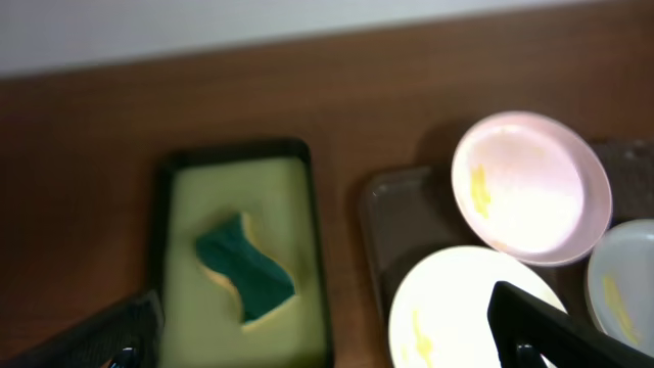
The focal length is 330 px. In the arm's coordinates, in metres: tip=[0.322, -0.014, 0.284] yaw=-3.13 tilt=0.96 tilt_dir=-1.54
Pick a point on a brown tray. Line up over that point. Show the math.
Brown tray: at (414, 224)
Where the gripper would land: (334, 348)
Offset right in the image: about 0.098 m
Offset up in the image: about 0.137 m
Image right, in the arm's axes = (cos(yaw), sin(yaw)) = (cos(-3.13), sin(-3.13)) = (-1.000, -0.012)
Image up, in the arm's axes = (-sin(yaw), cos(yaw)) = (0.012, -1.000)
Move = offset right * image right + offset up * image up = 0.098 * (-1.000, -0.012) + 0.137 * (0.012, -1.000) = (-0.096, -0.138) m
Target = tip + move = (0.322, -0.014) + (-0.096, -0.138) = (0.226, -0.152) m
Distance to move = sqrt((-0.096)^2 + (-0.138)^2) = 0.168 m
Lined up already (within 0.02 m)? 0.168 >= 0.02, so no
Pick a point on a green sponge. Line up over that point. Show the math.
Green sponge: at (237, 266)
Where the gripper would land: (334, 348)
Offset right in the image: about -0.104 m
Offset up in the image: about 0.077 m
Image right, in the arm's axes = (cos(yaw), sin(yaw)) = (cos(-3.13), sin(-3.13)) = (-1.000, -0.012)
Image up, in the arm's axes = (-sin(yaw), cos(yaw)) = (0.012, -1.000)
Move = offset right * image right + offset up * image up = -0.104 * (-1.000, -0.012) + 0.077 * (0.012, -1.000) = (0.105, -0.076) m
Target = tip + move = (0.322, -0.014) + (0.105, -0.076) = (0.427, -0.090) m
Distance to move = sqrt(0.105^2 + (-0.076)^2) = 0.130 m
Lined up already (within 0.02 m)? 0.130 >= 0.02, so no
